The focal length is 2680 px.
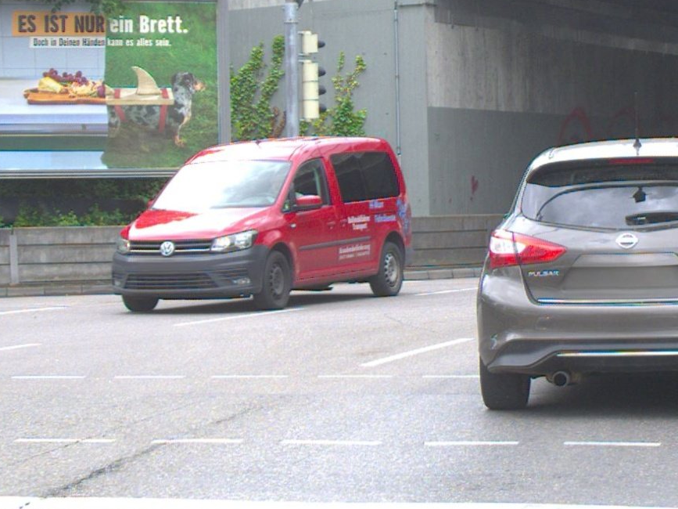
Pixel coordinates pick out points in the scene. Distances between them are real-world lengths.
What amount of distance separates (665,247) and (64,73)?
87.3 ft

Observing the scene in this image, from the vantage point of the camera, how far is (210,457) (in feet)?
42.8

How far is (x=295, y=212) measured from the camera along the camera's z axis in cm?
2805

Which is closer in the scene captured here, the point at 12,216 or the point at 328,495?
the point at 328,495

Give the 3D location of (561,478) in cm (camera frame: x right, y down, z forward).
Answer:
(100, 100, 1215)

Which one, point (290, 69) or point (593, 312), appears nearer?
point (593, 312)

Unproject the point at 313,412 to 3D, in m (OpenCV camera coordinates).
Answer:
(-0.14, 0.89, 15.35)

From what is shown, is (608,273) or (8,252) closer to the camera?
(608,273)

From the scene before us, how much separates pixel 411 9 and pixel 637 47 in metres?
8.36

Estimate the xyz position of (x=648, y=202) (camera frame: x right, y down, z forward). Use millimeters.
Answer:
(1624, -272, 14099)

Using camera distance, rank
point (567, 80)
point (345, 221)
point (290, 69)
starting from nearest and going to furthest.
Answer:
point (345, 221) → point (290, 69) → point (567, 80)

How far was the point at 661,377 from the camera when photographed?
45.7ft

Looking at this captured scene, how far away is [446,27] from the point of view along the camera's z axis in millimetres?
44185

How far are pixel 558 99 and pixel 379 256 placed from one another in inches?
747

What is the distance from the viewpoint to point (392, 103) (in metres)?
44.6

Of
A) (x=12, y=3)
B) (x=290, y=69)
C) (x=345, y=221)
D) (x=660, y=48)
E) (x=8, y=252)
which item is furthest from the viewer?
(x=660, y=48)

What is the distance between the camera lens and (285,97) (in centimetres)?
4556

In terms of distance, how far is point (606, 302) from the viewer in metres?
13.9

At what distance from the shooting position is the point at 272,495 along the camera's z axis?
455 inches

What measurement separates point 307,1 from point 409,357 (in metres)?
26.1

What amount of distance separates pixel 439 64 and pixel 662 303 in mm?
30486

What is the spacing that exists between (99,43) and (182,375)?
2234cm

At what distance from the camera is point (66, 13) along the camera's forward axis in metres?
39.7
